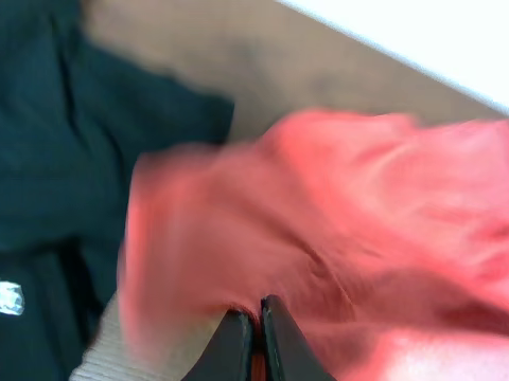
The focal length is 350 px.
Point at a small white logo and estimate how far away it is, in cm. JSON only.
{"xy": [4, 297], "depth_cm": 19.6}
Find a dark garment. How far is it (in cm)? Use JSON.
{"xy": [41, 114], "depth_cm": 25.9}
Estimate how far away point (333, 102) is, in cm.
35.7
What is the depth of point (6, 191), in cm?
23.7
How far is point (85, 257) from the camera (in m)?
0.234
